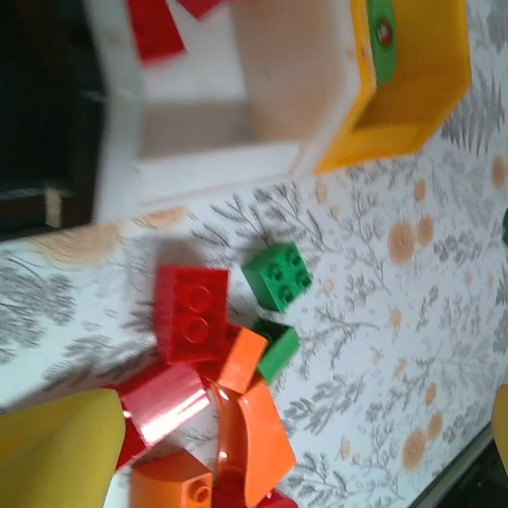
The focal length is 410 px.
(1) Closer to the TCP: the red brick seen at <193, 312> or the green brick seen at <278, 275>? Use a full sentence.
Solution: Of the red brick seen at <193, 312> and the green brick seen at <278, 275>, the manipulator's fingertips sit nearer to the red brick.
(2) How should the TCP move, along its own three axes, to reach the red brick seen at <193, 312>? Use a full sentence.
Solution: In gripper coordinates, the offset from the fingertips to the red brick seen at <193, 312> is 56 millimeters to the left, 45 millimeters down and 105 millimeters forward.
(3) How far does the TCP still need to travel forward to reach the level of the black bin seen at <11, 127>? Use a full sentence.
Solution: Only counting the approach direction, the black bin seen at <11, 127> is forward of the fingertip plane by 105 millimeters.
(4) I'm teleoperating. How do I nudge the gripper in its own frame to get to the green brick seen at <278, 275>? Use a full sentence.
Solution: In the end effector's own frame, reaching the green brick seen at <278, 275> takes a move of 15 millimeters to the left, 47 millimeters down and 148 millimeters forward.
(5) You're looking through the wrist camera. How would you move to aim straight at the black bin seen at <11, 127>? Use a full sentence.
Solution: To center the black bin seen at <11, 127> on the tool axis, the gripper moves 122 millimeters to the left and 46 millimeters up.
